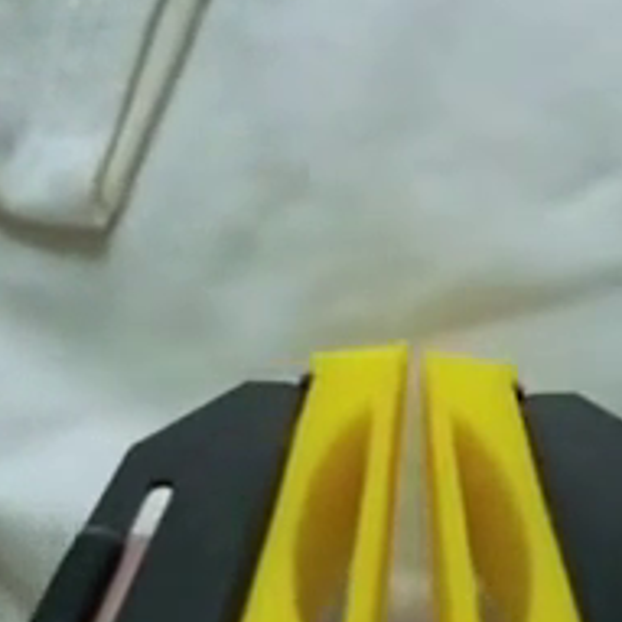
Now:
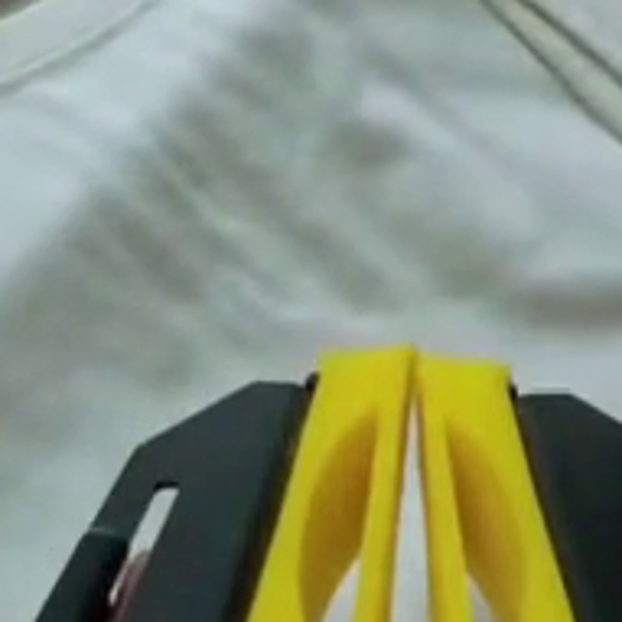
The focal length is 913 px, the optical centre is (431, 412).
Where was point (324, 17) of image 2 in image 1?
out of view
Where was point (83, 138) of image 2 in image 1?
out of view
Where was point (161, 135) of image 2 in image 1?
out of view
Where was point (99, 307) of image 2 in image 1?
out of view
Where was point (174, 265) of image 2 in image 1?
out of view
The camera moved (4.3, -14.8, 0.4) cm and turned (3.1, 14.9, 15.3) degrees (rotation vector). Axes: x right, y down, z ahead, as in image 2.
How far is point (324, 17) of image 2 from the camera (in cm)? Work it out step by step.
In image 1: out of view, so can't triangulate
Depth: about 23.8 cm
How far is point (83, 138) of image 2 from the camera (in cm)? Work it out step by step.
In image 1: out of view, so can't triangulate
Depth: about 22.0 cm
